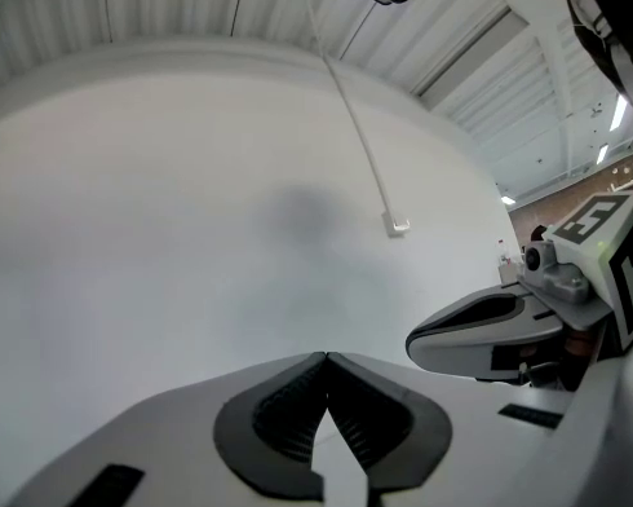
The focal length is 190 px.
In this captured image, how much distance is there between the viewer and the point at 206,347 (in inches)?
14.31

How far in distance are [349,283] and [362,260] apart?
0.088 metres

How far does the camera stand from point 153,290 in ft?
1.152

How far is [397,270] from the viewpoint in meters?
0.620

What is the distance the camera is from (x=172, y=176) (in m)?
0.427

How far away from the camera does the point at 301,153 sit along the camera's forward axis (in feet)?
1.979

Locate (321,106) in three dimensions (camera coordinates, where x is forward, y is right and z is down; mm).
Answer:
(721, 14, -626)

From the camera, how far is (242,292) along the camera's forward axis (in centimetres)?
42.6

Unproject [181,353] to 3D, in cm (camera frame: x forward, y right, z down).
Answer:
(34.0, -28.7, 20.9)

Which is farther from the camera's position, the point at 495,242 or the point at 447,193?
the point at 495,242

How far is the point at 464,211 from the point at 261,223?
1145 millimetres

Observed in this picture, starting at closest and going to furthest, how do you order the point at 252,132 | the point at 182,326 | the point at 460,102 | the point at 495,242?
1. the point at 182,326
2. the point at 252,132
3. the point at 495,242
4. the point at 460,102

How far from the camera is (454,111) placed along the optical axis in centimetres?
149.4

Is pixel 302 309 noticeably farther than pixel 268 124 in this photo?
No

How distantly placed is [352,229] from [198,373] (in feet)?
1.805

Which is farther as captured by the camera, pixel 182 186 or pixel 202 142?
pixel 202 142

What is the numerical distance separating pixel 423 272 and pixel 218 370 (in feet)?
2.335

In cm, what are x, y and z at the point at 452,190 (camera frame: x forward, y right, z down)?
(98.0, 80.2, -37.8)

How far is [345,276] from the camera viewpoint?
0.540m

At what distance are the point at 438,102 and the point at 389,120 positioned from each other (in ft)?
2.828

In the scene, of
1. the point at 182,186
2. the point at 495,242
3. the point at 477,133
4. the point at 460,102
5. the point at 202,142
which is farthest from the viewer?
the point at 477,133

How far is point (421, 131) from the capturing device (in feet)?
3.492

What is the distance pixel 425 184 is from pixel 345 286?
2.351ft
